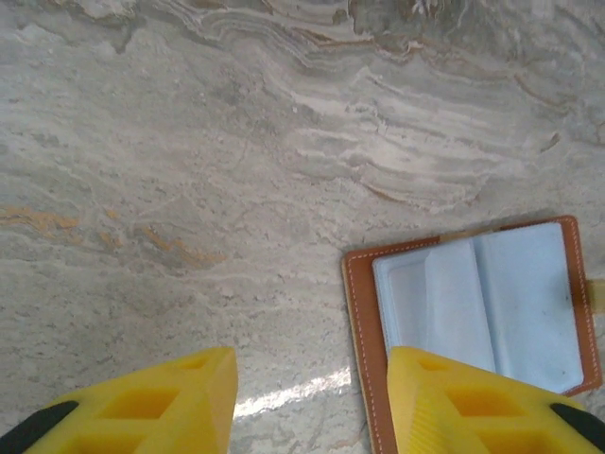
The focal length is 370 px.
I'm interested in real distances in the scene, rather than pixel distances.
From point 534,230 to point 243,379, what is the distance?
0.583 ft

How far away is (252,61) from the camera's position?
0.162m

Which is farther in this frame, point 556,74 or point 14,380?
point 556,74

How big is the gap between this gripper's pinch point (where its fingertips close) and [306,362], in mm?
73

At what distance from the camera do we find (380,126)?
0.187 m

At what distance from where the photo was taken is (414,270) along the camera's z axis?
17.4cm

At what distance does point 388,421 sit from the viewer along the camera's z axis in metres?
0.169

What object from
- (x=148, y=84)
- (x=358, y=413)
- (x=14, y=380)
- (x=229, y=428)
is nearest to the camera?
(x=229, y=428)

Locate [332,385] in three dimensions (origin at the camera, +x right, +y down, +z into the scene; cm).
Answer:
(1.1, 7.1, 16.5)

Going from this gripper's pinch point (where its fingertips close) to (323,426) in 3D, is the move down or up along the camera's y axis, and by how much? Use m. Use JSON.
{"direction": "down", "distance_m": 0.052}

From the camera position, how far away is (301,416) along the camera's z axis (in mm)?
159

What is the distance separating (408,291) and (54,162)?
15.2 centimetres

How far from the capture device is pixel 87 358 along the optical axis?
0.129m

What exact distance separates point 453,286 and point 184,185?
0.135 m

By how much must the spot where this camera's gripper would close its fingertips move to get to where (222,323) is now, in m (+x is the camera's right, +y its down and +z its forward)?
(-0.035, 0.004, 0.056)

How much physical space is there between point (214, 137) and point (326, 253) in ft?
0.230

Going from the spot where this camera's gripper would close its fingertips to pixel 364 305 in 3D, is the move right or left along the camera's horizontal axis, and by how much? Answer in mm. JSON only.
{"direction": "right", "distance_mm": 25}

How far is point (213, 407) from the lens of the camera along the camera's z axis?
7.3 centimetres

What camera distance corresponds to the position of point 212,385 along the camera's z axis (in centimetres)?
7.2

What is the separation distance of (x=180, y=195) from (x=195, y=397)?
0.317ft

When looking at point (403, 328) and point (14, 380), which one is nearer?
point (14, 380)

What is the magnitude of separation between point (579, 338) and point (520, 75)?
0.165 meters

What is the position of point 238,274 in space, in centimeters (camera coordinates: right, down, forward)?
(-2.8, 1.9, 15.3)

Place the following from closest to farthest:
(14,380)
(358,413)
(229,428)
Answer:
(229,428) < (14,380) < (358,413)

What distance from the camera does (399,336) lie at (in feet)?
0.555

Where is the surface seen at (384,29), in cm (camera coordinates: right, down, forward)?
(4.0, -10.3, 19.3)

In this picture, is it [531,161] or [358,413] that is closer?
[358,413]
